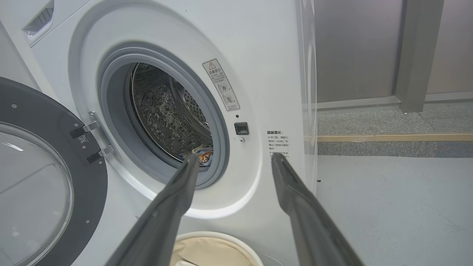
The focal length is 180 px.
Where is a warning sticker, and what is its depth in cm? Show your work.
Pixel: (212, 67)
Opposite edges: (209, 61), (235, 109)
Size in the image = sqrt((235 - 209)^2 + (109 - 61)^2) = 55 px
Physical size ≈ 8.5 cm
Distance from the camera = focal length * physical size / size in the image = 180 * 8.5 / 55 = 27.8 cm
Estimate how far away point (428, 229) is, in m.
0.537
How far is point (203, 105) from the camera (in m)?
0.315
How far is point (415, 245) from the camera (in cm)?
50.7
